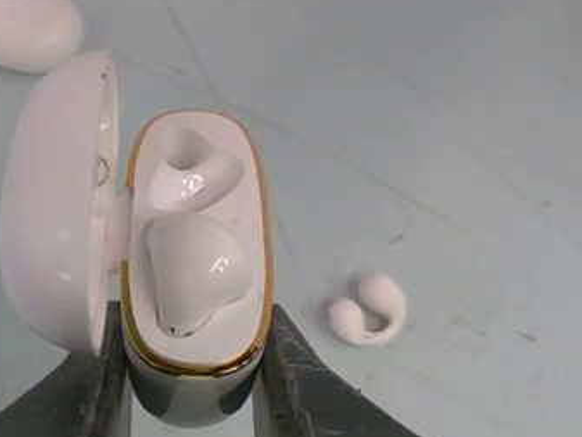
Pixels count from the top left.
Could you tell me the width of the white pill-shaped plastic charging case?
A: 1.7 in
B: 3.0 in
A: 1.7 in
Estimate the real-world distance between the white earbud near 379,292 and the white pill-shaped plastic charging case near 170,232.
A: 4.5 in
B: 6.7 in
B: 6.7 in
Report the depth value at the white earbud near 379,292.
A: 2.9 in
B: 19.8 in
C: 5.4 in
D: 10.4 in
D: 10.4 in
